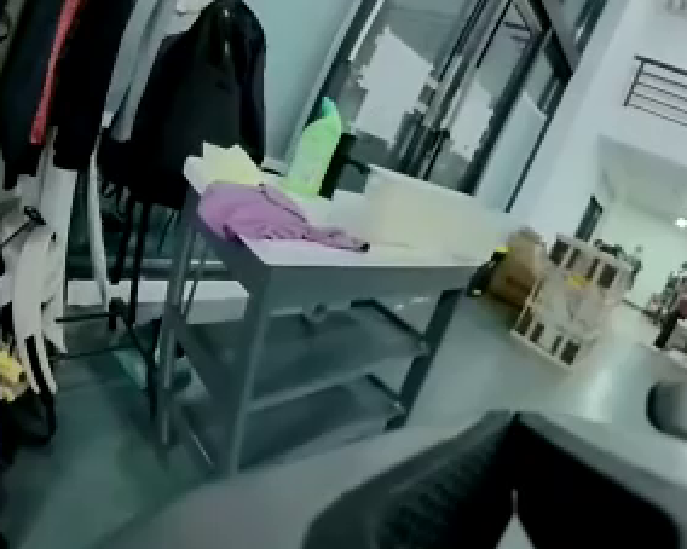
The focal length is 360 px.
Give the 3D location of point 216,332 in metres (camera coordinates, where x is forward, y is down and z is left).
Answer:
(0.941, 0.138, 0.307)

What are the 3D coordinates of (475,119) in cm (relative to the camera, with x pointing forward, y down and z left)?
(254.0, -120.5, -94.4)

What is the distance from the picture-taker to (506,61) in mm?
2383

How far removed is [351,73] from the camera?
171.8 centimetres

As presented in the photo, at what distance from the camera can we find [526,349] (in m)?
2.46

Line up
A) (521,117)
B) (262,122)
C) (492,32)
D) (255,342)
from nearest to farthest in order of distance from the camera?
(255,342)
(262,122)
(492,32)
(521,117)

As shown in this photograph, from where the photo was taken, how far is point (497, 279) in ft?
10.84

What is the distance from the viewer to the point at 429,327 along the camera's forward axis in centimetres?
117.1

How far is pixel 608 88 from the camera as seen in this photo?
122.08 inches

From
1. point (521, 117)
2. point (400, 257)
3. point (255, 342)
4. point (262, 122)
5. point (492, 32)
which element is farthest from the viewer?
point (521, 117)

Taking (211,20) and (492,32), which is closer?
(211,20)

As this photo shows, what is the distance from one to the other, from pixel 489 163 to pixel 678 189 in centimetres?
329.5

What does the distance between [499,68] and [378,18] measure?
135.9 cm

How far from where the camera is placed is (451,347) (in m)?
2.22

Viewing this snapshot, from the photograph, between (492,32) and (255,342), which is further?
(492,32)

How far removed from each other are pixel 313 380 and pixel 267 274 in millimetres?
386

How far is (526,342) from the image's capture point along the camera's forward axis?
2.58 m

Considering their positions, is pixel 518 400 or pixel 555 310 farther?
pixel 555 310

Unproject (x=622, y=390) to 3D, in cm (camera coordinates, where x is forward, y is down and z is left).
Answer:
(217.9, 98.2, -200.7)

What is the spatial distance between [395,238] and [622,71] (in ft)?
15.18

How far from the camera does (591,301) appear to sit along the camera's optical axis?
2.21 m

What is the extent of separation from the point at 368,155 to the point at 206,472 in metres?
1.76

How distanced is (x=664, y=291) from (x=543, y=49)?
146.48 inches
